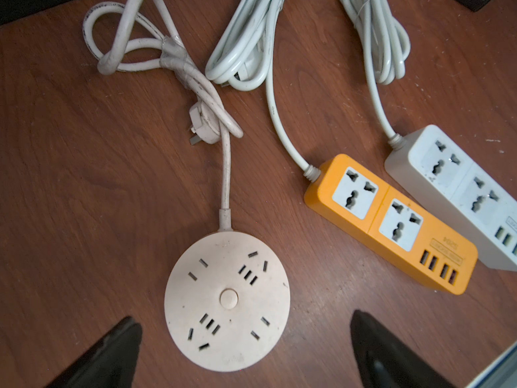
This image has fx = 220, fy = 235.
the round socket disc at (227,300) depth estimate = 177 mm.
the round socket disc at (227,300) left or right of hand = Left.
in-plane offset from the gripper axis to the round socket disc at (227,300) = 17 mm to the left, 63 mm down.
